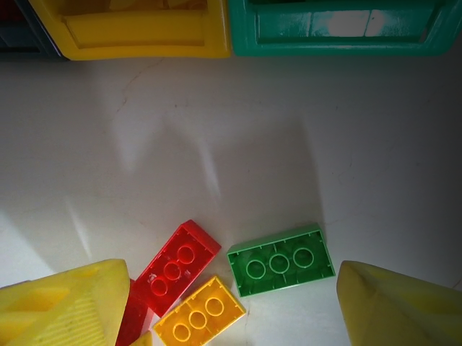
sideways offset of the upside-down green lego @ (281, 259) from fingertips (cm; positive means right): 3.2
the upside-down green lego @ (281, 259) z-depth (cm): 18.8
